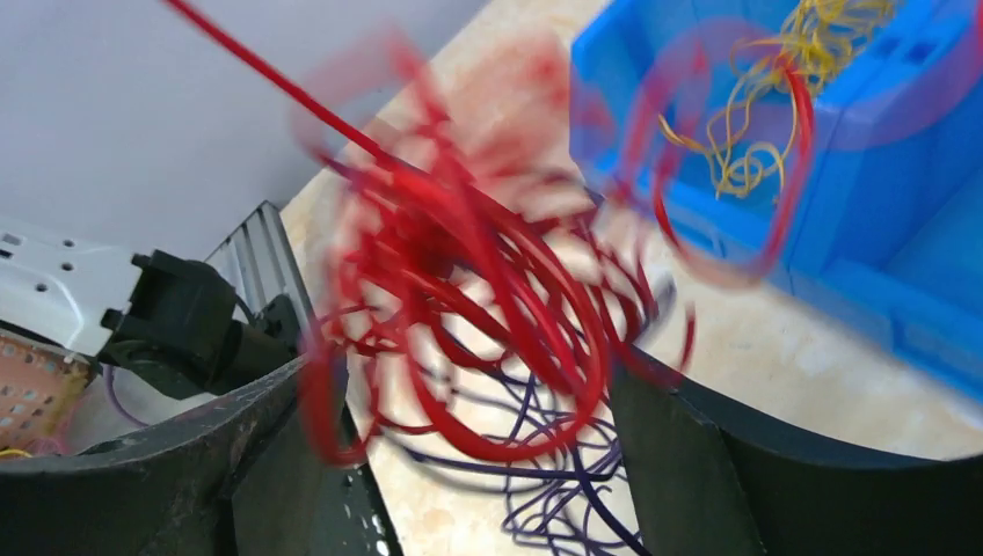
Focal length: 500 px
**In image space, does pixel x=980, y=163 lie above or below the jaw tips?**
In the picture, pixel x=980, y=163 is above the jaw tips.

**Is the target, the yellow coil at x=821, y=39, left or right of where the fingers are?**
Right for the yellow coil at x=821, y=39.

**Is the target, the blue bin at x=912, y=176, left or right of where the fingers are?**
Right for the blue bin.

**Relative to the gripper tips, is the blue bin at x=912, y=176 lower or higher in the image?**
The blue bin at x=912, y=176 is higher in the image.

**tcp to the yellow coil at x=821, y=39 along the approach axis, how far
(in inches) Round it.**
Looks like 8 inches.

